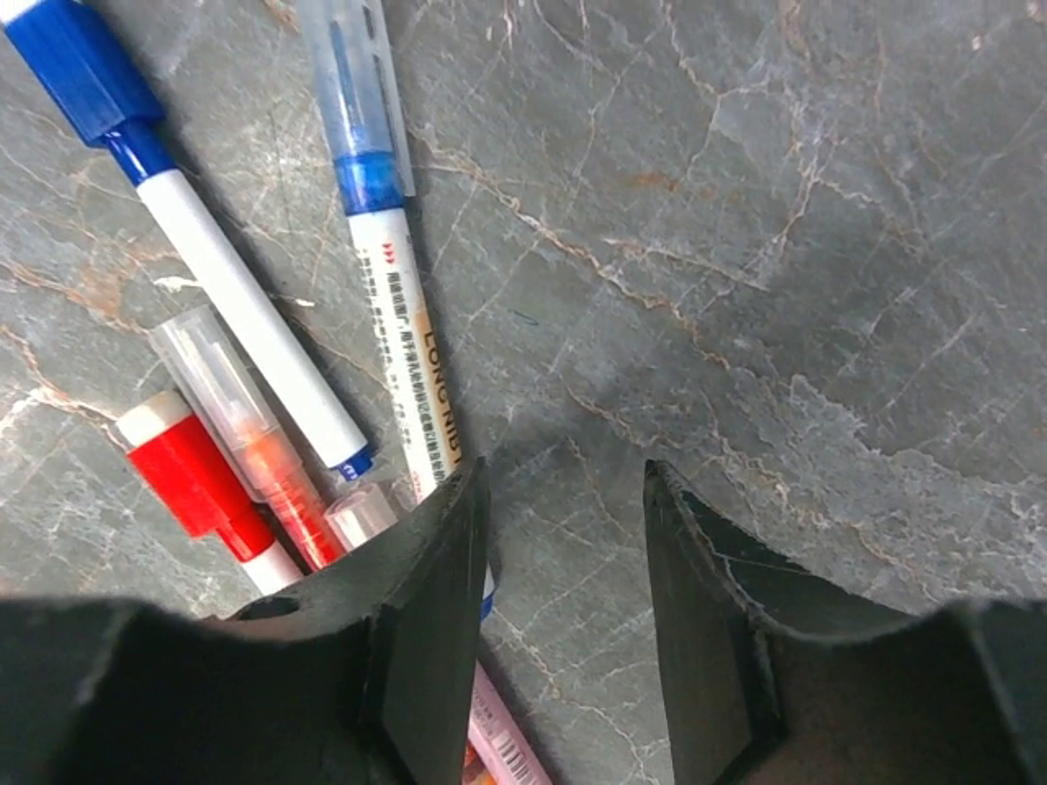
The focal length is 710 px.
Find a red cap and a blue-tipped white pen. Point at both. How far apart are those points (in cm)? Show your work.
Red cap: pixel (175, 457), depth ≈ 14.7 cm
Blue-tipped white pen: pixel (59, 33), depth ≈ 12.6 cm
Gap in the image plane ≈ 7.9 cm
Depth gap = 14.7 - 12.6 = 2.1 cm
Straight-line distance = √(gap in the image plane² + depth gap²) = √(7.9² + 2.1²) = 8.2 cm
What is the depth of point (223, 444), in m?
0.153
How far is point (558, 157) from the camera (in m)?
0.143
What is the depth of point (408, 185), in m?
0.138
